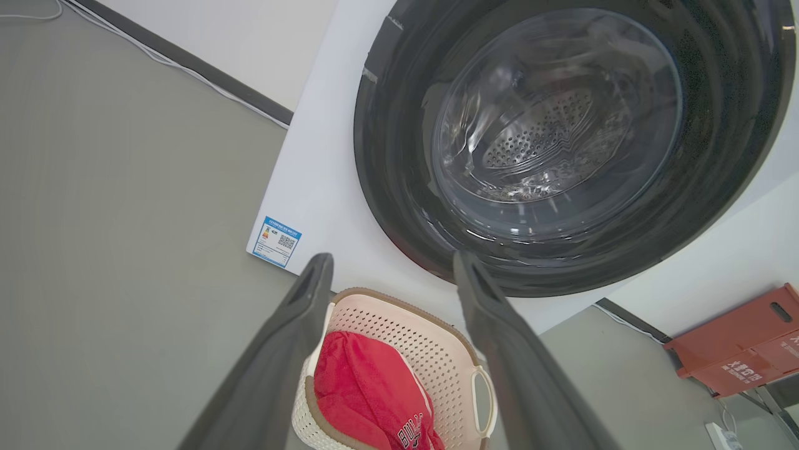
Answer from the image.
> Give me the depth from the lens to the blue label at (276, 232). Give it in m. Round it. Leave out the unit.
0.56
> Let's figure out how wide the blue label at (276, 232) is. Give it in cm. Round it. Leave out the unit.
7
